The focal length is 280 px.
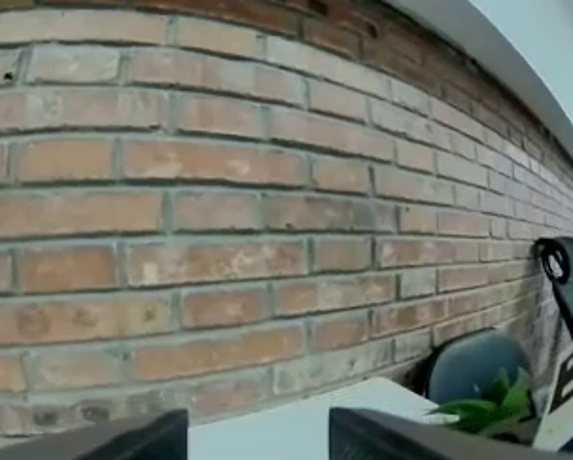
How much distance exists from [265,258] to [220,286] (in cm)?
6.8

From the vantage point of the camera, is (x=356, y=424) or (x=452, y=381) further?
(x=452, y=381)

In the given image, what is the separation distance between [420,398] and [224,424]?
28.2cm

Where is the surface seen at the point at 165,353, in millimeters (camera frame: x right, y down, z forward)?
(-136, 137, 281)

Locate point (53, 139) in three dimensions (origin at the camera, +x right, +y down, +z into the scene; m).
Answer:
(-0.237, -0.104, 0.239)

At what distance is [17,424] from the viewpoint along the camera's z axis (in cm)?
18.4

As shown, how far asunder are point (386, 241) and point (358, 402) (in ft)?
0.852

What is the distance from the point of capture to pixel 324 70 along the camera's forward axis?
42.5cm

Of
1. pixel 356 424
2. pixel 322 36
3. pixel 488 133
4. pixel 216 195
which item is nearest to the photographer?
pixel 356 424

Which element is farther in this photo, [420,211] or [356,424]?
[420,211]

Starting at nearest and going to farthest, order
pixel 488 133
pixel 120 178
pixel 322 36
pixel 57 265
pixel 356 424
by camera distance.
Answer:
pixel 356 424 → pixel 57 265 → pixel 120 178 → pixel 322 36 → pixel 488 133

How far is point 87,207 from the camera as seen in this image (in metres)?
0.254

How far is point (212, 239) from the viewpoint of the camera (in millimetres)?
321

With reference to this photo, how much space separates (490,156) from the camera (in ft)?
2.376

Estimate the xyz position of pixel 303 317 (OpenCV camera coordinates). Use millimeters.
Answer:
(25, 119, 377)

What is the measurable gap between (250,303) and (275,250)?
0.074 metres

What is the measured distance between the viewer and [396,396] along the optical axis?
36.5 centimetres

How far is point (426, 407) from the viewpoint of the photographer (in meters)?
0.326

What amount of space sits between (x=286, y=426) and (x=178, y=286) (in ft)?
0.735

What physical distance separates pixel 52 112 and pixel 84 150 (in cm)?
5.8

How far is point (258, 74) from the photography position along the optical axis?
0.366 meters

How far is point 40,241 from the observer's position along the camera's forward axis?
22.7 cm

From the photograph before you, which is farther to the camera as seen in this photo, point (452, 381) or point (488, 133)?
point (488, 133)
